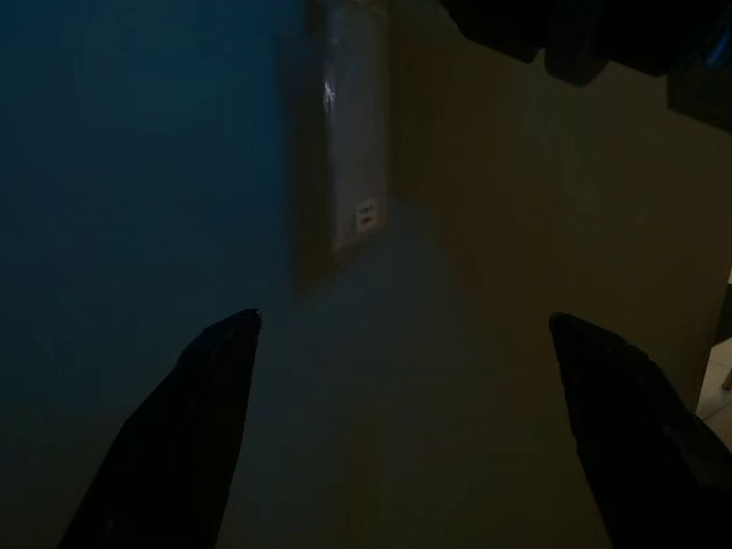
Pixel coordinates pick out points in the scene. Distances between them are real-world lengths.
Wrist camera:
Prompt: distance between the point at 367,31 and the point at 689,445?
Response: 21.9 cm

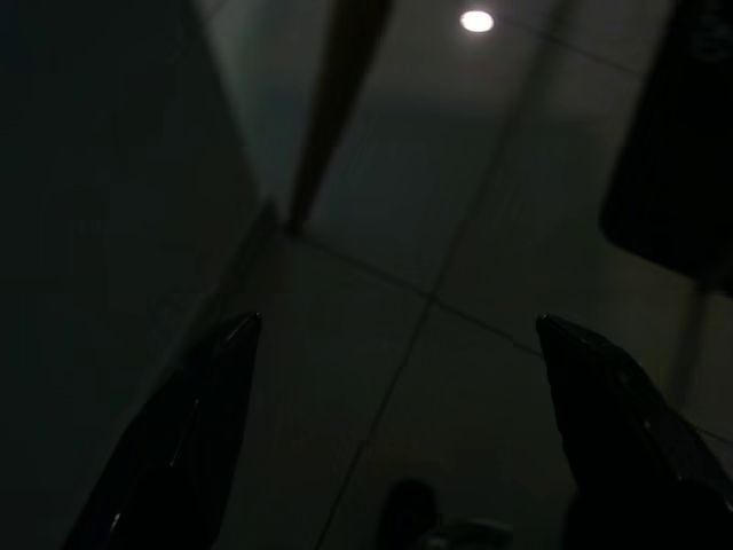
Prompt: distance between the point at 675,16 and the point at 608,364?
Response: 105.8 cm

